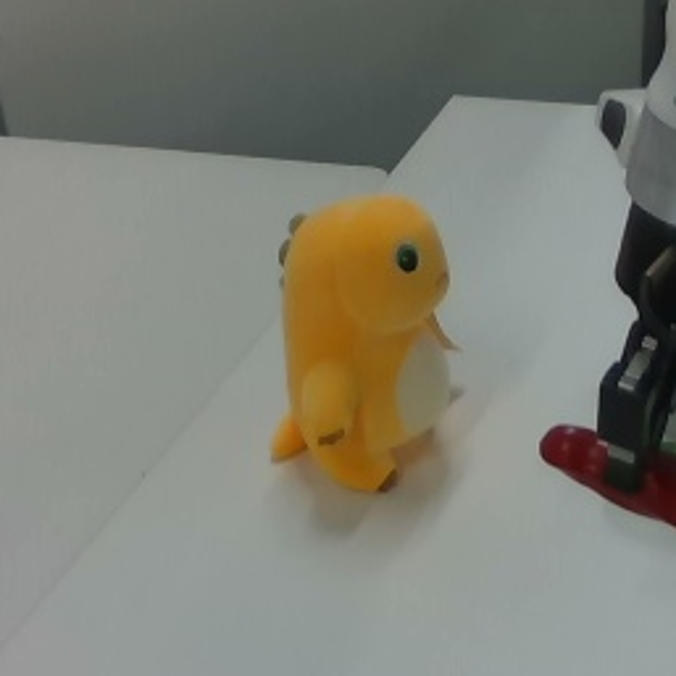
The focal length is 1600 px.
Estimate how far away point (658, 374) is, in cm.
87.6
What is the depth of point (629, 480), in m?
0.935
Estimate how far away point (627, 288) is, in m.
0.860
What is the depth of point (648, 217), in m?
0.845
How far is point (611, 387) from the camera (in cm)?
85.7
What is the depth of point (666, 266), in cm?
83.6
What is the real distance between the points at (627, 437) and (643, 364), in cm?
5.1
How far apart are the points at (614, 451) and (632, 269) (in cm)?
11.6
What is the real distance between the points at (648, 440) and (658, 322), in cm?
8.2
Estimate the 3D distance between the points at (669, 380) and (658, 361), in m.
0.028
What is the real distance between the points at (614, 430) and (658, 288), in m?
0.090
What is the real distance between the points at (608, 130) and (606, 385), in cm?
14.2
